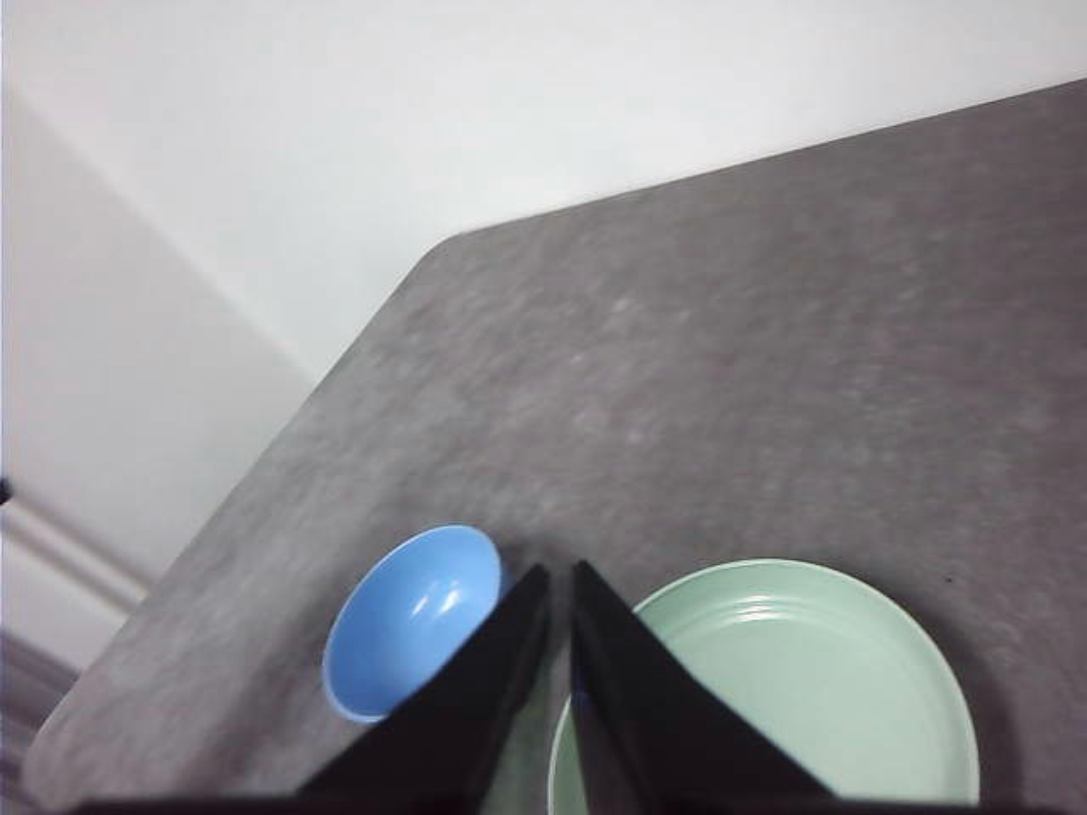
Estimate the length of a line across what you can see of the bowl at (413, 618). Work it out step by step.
Actual span ≈ 13.6 cm
Edges: (328, 696), (488, 536)
Span in pixels = √((488 - 328)² + (696 - 536)²) = 226 px
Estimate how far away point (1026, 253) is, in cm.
49.7
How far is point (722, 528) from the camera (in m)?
0.472
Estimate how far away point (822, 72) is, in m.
0.667
